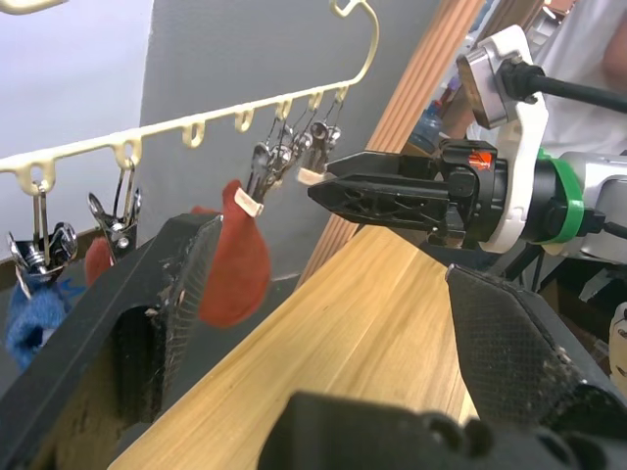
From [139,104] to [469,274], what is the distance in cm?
95.3

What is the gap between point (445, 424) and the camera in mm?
55

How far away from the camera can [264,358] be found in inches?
14.02

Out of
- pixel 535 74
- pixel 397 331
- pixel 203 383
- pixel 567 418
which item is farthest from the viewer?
pixel 397 331

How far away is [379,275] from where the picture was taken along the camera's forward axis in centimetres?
51.2

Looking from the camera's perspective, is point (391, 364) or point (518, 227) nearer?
point (518, 227)

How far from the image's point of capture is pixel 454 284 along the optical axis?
0.351 feet

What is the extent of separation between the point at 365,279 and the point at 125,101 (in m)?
0.698

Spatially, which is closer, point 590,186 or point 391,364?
point 590,186

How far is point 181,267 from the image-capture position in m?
0.071

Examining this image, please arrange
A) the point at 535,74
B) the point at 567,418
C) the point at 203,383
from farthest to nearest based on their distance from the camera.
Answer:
the point at 203,383 > the point at 535,74 > the point at 567,418

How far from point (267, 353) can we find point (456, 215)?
0.233 metres

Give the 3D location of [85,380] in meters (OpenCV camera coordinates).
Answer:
(-0.035, 0.022, 0.058)

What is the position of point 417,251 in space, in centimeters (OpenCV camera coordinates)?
(16.1, 2.6, 59.5)

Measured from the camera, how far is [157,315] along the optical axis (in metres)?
0.063

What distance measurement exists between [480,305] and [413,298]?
43.4cm

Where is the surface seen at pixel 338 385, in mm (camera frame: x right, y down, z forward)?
(24, 146, 372)

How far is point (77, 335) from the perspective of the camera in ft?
0.199

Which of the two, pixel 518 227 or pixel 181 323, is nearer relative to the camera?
pixel 181 323

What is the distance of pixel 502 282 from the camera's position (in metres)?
0.088

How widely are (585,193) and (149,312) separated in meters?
0.226

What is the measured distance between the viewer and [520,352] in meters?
0.075

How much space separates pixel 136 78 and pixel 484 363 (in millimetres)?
961
